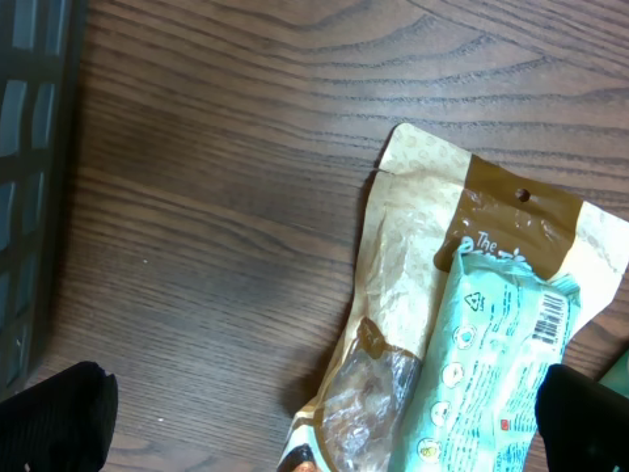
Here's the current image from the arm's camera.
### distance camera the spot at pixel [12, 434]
The z-distance from the camera to the spot at pixel [12, 434] is 65 mm.

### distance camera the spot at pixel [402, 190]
The z-distance from the camera to the spot at pixel [402, 190] is 215 mm.

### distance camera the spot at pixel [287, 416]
The z-distance from the camera to the spot at pixel [287, 416] is 267 mm.

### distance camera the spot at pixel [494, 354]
The z-distance from the camera to the spot at pixel [494, 354] is 206 mm.

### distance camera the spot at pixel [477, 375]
The z-distance from the camera to the spot at pixel [477, 375] is 205 mm.

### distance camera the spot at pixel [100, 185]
The z-distance from the camera to the spot at pixel [100, 185] is 225 mm.

